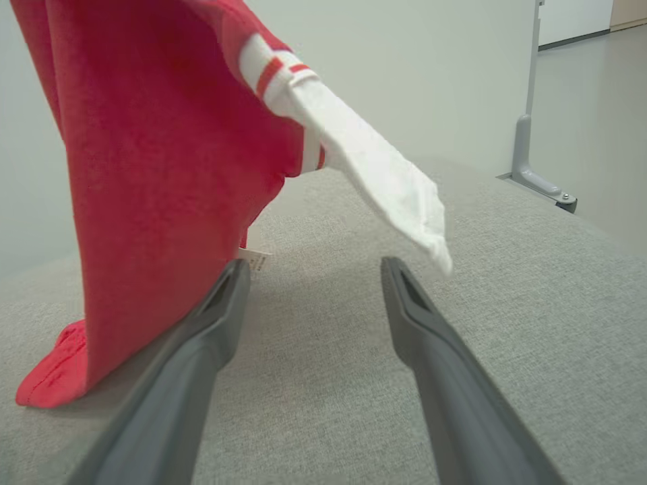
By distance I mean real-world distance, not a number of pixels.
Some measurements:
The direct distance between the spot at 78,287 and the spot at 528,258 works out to 0.458m.
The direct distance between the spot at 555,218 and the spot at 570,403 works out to 0.198m.
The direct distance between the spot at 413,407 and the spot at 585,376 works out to 0.101m.
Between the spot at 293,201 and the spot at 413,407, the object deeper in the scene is the spot at 293,201.
